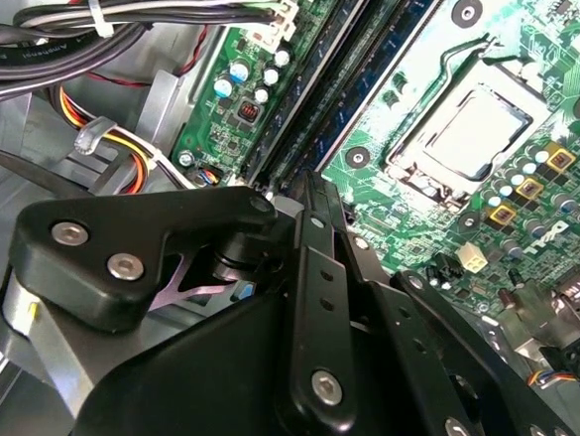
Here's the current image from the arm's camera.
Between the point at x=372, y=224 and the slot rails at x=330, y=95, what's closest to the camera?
the slot rails at x=330, y=95
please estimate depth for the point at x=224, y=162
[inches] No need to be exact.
around 8 in
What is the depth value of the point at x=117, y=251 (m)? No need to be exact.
around 0.07 m
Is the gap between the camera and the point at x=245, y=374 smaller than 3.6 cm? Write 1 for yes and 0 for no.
0
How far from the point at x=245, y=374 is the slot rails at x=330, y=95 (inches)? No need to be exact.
around 5 in
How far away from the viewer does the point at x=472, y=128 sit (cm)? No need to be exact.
around 18 cm
